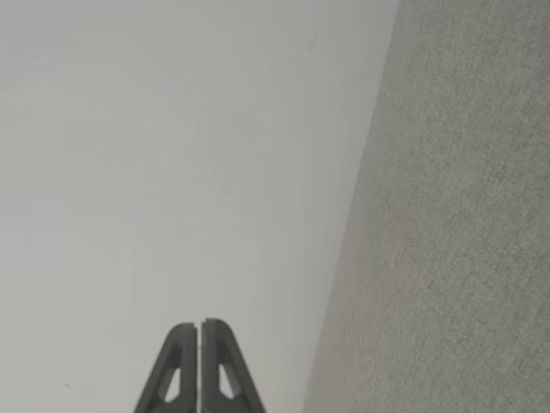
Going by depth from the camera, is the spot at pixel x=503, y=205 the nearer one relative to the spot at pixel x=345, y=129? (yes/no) yes
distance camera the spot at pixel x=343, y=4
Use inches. Approximately 20.0 inches.
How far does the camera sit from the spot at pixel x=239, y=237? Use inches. The spot at pixel x=239, y=237 sits about 22.0 inches away.
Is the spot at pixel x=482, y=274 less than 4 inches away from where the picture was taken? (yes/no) no
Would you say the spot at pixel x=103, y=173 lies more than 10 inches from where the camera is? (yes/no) yes
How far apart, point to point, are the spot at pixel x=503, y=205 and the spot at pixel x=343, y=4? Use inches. I get 14.0 inches.
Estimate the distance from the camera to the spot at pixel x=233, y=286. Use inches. 22.8 inches or so.
